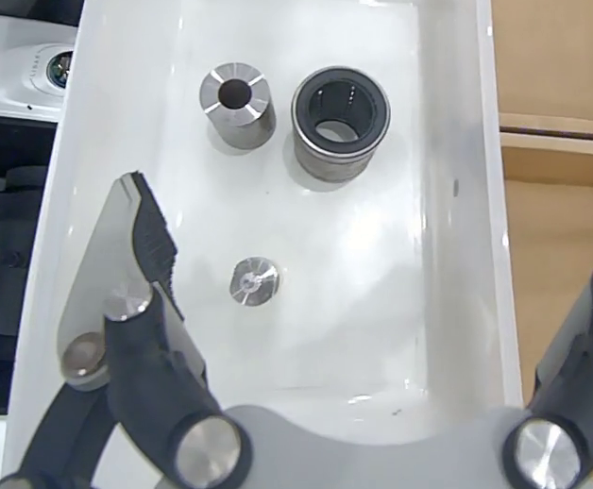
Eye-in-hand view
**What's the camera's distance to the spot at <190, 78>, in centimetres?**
30.4 centimetres

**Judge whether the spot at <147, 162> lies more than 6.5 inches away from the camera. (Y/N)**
Y

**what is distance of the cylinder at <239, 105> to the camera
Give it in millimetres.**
266 millimetres

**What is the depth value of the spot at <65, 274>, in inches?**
8.4 inches

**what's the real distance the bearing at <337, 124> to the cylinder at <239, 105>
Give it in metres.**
0.066 metres

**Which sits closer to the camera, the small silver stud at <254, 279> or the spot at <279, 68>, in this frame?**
The small silver stud at <254, 279>

